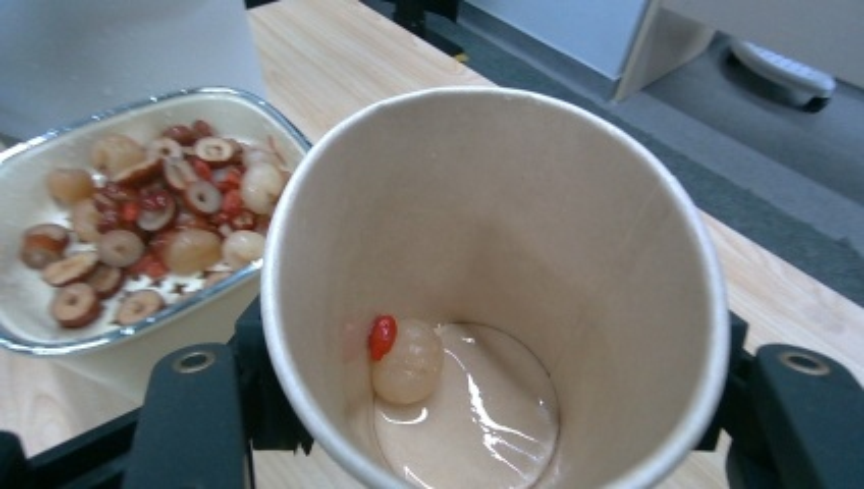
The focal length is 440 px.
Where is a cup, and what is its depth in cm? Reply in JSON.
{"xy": [477, 208], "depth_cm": 12.7}
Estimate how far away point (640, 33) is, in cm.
136.8
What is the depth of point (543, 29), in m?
1.611
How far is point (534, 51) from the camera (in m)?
1.671
